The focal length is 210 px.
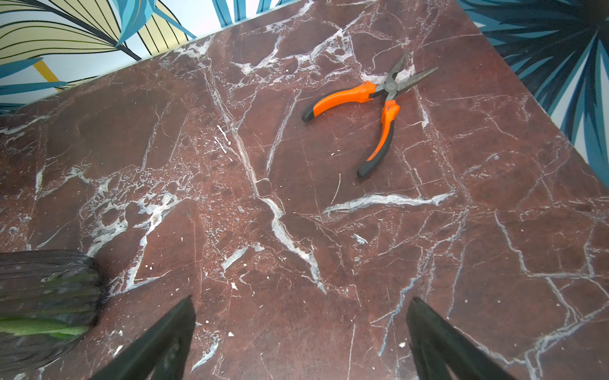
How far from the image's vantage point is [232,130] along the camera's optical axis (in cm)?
28.6

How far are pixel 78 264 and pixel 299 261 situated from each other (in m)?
0.238

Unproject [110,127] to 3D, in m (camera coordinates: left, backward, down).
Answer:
(0.289, -0.327, -0.086)

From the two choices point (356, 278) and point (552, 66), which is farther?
point (552, 66)

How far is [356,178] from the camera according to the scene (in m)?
0.237

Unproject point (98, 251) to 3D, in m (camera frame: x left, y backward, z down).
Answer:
(0.247, -0.262, 0.074)

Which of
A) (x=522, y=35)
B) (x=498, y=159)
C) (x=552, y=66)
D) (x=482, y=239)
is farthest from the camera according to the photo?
(x=522, y=35)

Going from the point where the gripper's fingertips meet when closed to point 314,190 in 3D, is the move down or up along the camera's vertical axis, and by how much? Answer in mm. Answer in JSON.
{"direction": "up", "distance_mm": 47}

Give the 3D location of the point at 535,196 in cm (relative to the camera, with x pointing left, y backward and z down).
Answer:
(-22.3, -20.2, 0.9)

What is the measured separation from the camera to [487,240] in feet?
0.647

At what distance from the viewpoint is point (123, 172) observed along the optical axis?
0.295 meters

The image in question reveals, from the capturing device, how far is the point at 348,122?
0.856 ft

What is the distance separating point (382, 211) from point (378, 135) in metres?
0.084

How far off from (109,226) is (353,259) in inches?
11.88

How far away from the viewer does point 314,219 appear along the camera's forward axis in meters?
0.231

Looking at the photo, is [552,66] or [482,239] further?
[552,66]

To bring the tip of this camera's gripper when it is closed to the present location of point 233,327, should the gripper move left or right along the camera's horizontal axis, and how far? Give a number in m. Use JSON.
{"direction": "left", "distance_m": 0.065}

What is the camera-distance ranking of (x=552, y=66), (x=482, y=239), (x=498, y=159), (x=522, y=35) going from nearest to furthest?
(x=482, y=239), (x=498, y=159), (x=552, y=66), (x=522, y=35)

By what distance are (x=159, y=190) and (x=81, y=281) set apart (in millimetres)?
113

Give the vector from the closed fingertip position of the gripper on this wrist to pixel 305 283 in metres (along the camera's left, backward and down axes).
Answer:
(-0.006, -0.116, 0.039)

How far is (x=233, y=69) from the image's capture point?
12.67 inches

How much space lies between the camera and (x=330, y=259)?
0.705 ft

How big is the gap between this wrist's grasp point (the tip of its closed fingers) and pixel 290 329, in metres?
0.130

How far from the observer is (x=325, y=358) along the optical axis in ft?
0.622

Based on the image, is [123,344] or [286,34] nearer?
[123,344]

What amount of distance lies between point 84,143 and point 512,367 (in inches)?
21.87

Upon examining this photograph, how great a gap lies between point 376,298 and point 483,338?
8.6 cm
